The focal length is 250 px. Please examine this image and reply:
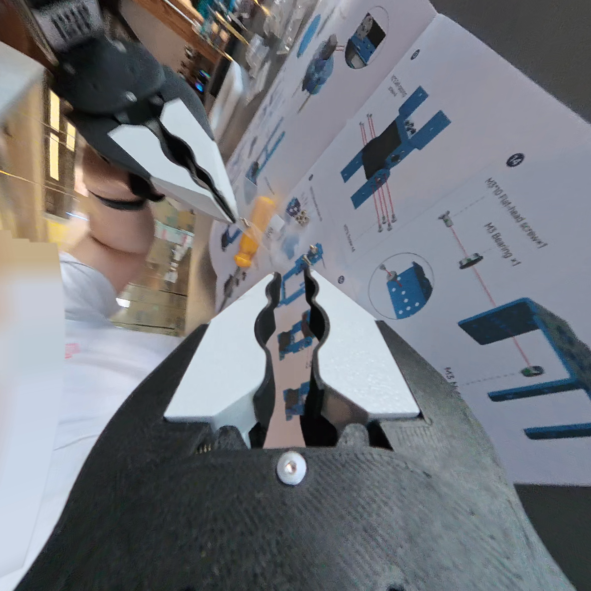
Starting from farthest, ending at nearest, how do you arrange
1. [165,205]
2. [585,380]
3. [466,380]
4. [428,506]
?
[165,205] > [466,380] > [585,380] > [428,506]

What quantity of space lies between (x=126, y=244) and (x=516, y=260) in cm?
45.5

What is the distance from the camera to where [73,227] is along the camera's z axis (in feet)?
12.152

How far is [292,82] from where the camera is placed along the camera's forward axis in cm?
24.1

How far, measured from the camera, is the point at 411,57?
0.464 feet

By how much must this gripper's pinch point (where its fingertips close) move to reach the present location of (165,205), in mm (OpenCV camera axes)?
(-1651, -1137, 3005)

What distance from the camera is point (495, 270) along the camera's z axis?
3.58 inches

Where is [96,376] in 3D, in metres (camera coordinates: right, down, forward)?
(-0.249, 0.101, 0.310)

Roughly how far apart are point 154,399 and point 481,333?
110 mm

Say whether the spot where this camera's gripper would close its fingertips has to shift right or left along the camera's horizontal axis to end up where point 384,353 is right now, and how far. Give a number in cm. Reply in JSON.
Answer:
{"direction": "right", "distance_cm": 3.1}

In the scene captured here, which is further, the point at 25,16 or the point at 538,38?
the point at 25,16

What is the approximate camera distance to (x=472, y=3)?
120mm

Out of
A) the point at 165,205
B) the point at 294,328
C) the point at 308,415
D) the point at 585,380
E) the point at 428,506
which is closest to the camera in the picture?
the point at 428,506

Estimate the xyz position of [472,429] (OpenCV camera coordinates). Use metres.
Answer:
(0.043, 0.033, 0.060)

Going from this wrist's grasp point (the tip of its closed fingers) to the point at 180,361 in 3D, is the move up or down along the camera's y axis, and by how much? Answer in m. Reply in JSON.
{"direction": "down", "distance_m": 0.034}

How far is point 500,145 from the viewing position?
98 millimetres

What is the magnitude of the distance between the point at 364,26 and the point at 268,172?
0.117 metres

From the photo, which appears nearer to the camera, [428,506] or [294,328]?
[428,506]

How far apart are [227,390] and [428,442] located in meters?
0.052

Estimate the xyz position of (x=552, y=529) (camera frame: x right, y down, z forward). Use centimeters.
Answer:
(7.1, 6.5, 6.8)

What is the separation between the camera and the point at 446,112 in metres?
0.119

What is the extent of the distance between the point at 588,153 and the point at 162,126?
23.9cm

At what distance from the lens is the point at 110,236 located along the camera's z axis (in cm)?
36.1

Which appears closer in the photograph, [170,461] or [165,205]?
[170,461]

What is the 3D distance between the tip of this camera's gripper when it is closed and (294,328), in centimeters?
4.2

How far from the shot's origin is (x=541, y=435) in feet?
0.242

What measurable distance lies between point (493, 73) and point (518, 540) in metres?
0.157
